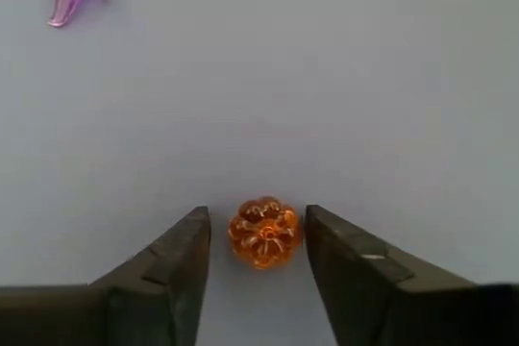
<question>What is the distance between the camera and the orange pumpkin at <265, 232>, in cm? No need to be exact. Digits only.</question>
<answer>10</answer>
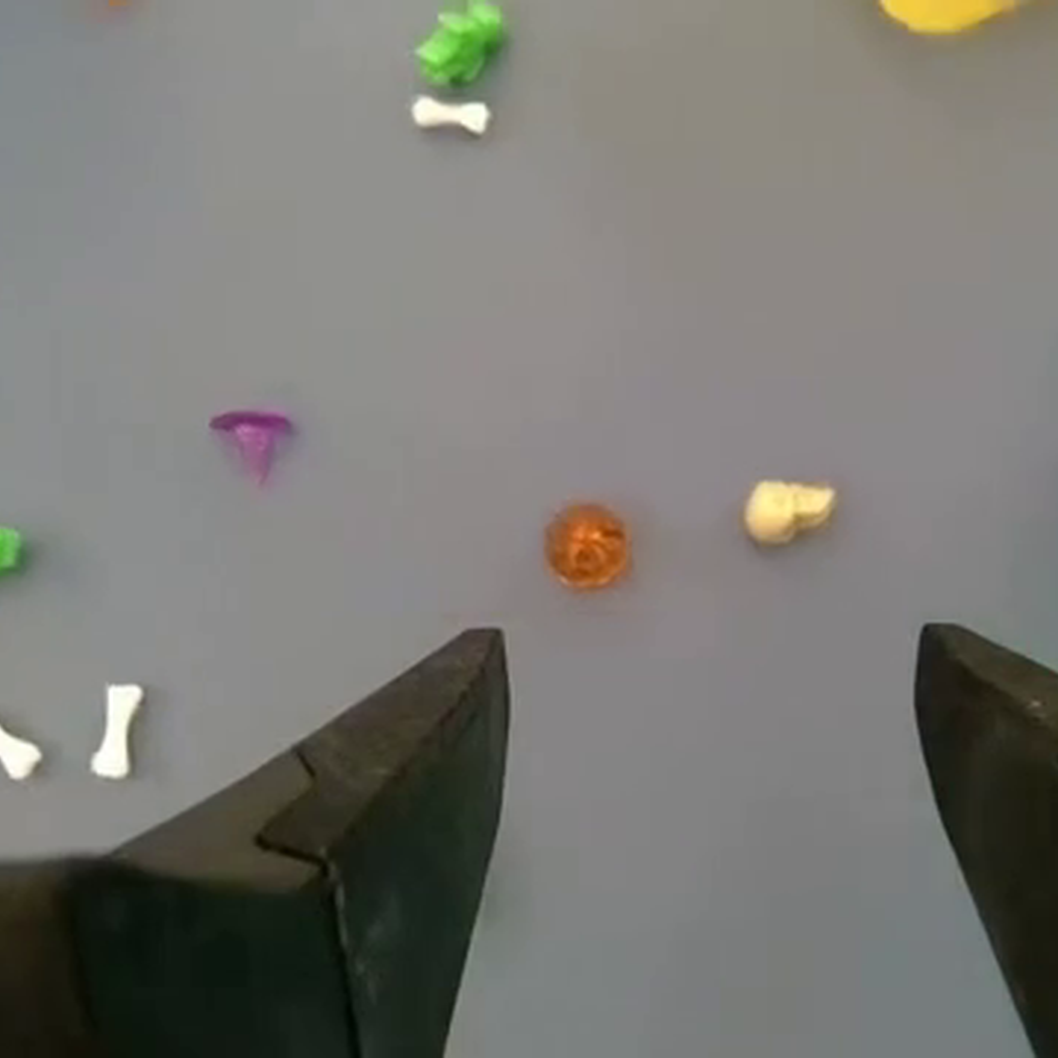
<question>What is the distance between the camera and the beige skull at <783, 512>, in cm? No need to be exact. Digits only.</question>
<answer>25</answer>
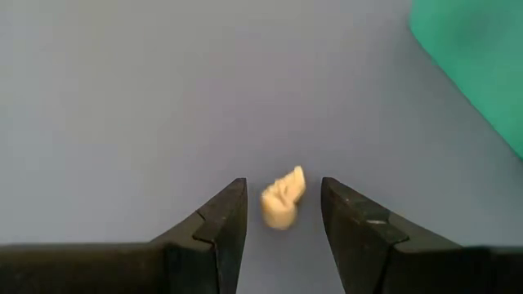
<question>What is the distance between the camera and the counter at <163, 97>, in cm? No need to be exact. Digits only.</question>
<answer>13</answer>
